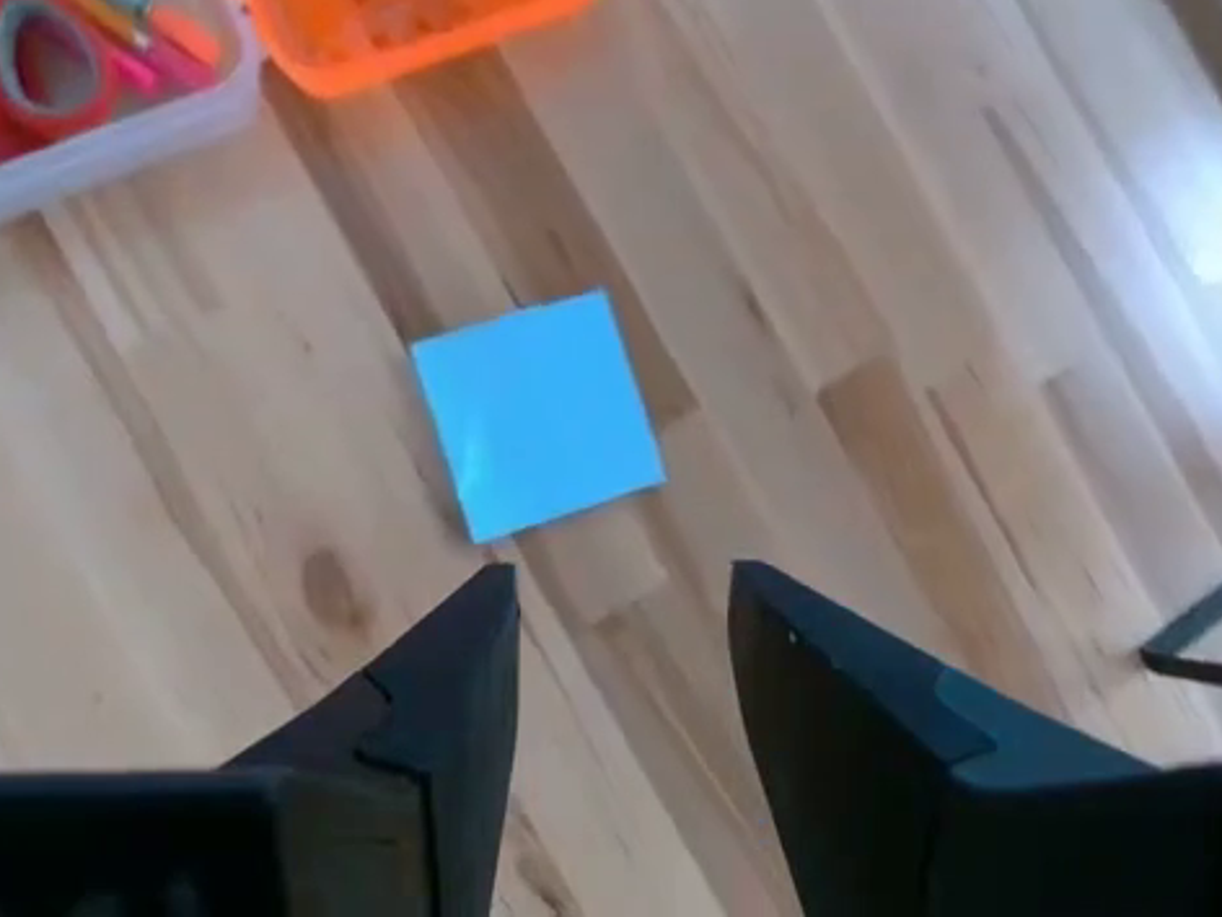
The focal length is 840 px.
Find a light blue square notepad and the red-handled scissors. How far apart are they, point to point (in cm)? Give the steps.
Light blue square notepad: at (526, 374), depth: about 30.8 cm
Red-handled scissors: at (14, 123), depth: about 27.0 cm
Offset across the image: about 18.4 cm
Depth offset = 30.8 - 27.0 = 3.8 cm
Straight-line distance = sqrt(offset across the image^2 + depth offset^2) = sqrt(18.4^2 + 3.8^2) = 18.8 cm
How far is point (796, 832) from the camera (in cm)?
8.5
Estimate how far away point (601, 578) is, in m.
0.313
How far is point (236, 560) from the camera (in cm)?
29.0
